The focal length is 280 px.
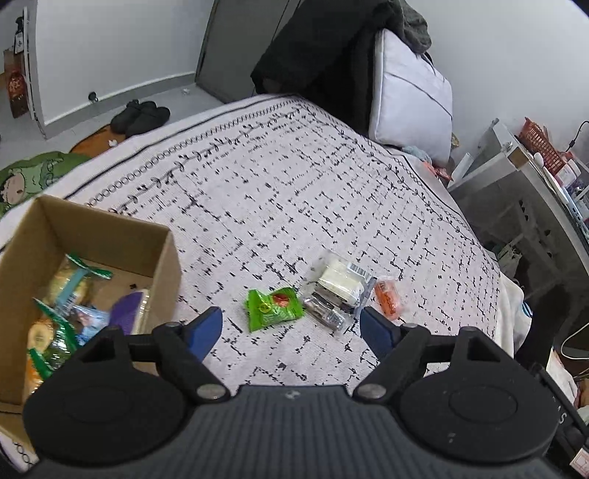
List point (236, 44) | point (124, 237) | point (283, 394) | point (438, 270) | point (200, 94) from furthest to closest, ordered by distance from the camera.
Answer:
1. point (200, 94)
2. point (236, 44)
3. point (438, 270)
4. point (124, 237)
5. point (283, 394)

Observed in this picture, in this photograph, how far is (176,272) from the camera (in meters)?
0.231

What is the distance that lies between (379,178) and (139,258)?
44.2cm

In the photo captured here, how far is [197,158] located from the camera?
1.222 feet

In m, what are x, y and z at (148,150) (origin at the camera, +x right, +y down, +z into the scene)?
(-0.210, -0.139, 0.344)

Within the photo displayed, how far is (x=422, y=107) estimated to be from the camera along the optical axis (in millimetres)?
554

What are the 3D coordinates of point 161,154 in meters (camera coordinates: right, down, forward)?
(-0.189, -0.132, 0.348)

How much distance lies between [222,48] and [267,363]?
1489mm

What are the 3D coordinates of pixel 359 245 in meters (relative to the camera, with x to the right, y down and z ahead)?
(0.097, 0.000, 0.389)

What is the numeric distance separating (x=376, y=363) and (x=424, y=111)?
1.944ft

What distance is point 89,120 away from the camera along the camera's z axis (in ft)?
3.010

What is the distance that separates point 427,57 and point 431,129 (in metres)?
0.261

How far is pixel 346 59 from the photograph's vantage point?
0.475 meters

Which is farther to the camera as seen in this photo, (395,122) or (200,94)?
(200,94)

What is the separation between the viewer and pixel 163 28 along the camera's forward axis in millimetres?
889

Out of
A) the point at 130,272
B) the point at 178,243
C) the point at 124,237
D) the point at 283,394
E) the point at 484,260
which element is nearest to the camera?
the point at 283,394

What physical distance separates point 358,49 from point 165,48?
111.4 centimetres

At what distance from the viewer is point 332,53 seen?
460mm

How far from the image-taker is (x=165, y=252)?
18.8 cm

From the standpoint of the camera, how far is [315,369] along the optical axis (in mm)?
266

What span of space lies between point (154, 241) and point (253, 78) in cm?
53.5

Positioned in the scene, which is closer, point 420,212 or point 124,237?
point 124,237

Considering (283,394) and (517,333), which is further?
(517,333)
